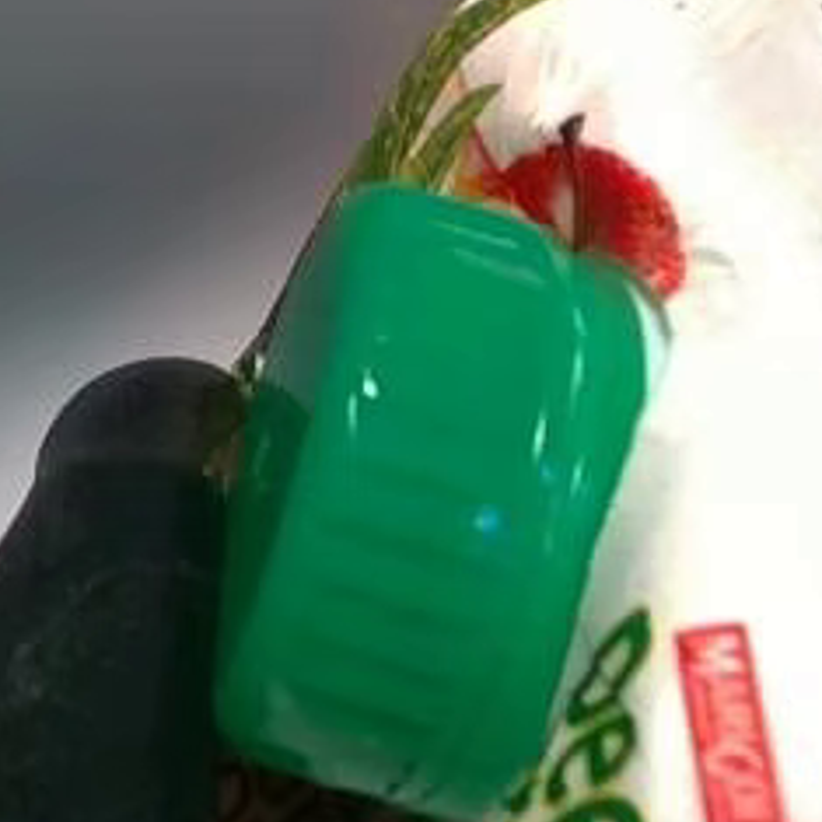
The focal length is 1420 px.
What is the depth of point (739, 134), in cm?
6.9
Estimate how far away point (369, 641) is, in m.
0.06
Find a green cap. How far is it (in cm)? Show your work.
Position in the image: (456, 365)
Edges: (341, 784), (499, 211)
Size in pixels = √((499 − 341)² + (784 − 211)²) = 594 px
True size ≈ 2.7 cm
Distance from the camera = focal length × true size / size in pixels = 1420 × 2.7 / 594 = 6.5 cm
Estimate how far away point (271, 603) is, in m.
0.06
